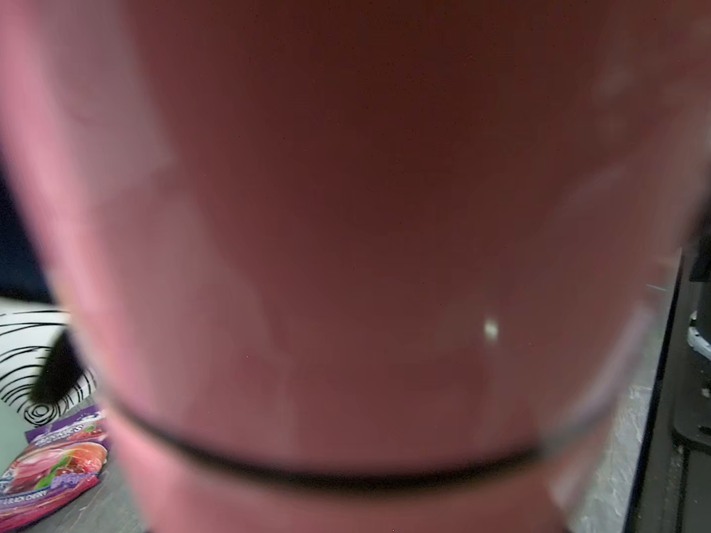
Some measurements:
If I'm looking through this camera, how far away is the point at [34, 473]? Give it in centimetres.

39.2

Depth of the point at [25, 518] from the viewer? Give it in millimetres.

369

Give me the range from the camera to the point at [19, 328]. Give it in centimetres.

54.6

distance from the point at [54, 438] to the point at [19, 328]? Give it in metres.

0.220

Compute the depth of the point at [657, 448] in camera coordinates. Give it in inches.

9.3

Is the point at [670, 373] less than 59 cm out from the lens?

Yes

